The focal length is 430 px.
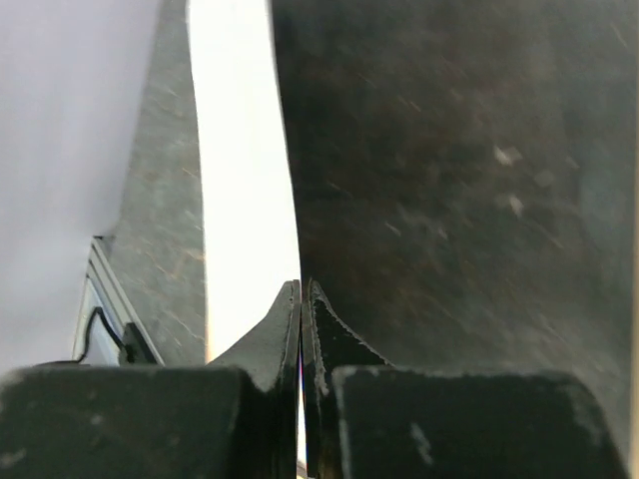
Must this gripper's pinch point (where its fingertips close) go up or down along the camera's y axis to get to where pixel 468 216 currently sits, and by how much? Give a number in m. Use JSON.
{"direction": "up", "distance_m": 0.030}

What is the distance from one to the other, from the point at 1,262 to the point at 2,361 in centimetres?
19.5

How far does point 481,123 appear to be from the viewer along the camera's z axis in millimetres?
227

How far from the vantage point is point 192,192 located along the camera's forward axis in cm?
45.7

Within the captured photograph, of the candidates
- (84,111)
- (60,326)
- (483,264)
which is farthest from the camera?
(60,326)

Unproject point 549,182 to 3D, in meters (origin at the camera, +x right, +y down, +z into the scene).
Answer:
(0.107, -0.027, 0.203)

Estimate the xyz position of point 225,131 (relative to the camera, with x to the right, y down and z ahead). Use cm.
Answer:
(-8.9, -10.2, 40.5)

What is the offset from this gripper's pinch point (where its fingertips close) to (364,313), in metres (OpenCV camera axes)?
(0.036, 0.031, 0.133)

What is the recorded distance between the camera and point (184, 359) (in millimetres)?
466

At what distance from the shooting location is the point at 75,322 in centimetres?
76.1

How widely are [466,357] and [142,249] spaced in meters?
0.449

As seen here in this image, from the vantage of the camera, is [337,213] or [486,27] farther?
[337,213]

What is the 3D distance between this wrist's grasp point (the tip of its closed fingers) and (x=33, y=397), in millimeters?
119

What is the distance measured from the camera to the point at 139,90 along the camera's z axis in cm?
62.8

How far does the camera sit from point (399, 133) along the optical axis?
0.867 ft

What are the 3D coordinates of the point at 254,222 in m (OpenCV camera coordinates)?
(-0.056, -0.015, 0.368)

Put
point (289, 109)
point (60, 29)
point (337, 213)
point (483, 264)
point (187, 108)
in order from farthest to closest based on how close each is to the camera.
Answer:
point (60, 29) → point (187, 108) → point (289, 109) → point (337, 213) → point (483, 264)

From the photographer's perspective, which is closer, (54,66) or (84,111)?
(54,66)

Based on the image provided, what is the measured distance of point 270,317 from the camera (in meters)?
0.105

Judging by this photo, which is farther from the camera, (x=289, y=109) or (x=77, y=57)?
(x=77, y=57)

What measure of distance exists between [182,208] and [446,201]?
1.058ft

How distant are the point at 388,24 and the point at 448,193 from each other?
0.117 m

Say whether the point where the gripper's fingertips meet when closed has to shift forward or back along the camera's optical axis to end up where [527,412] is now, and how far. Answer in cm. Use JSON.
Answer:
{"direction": "back", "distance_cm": 11.7}

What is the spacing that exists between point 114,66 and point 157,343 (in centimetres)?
39.6

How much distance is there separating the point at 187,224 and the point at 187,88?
150 mm

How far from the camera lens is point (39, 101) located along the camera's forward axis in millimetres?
568

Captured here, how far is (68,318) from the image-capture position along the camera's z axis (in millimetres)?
749
